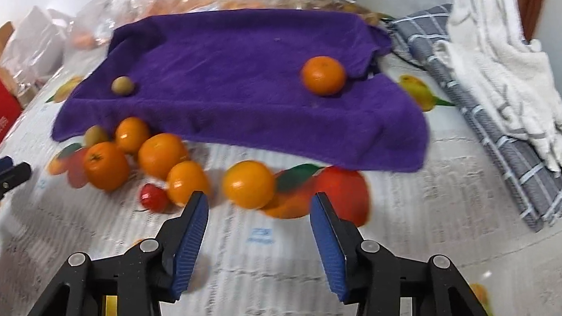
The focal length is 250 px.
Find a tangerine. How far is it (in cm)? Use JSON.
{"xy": [324, 75], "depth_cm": 22.1}
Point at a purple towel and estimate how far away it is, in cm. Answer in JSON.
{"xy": [245, 76], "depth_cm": 27.1}
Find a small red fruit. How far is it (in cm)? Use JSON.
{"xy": [153, 196], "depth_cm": 16.4}
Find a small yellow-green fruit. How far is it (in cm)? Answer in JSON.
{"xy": [123, 86], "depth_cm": 26.1}
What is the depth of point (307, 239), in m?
0.154
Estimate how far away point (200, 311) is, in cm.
12.5
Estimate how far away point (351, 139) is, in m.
0.176
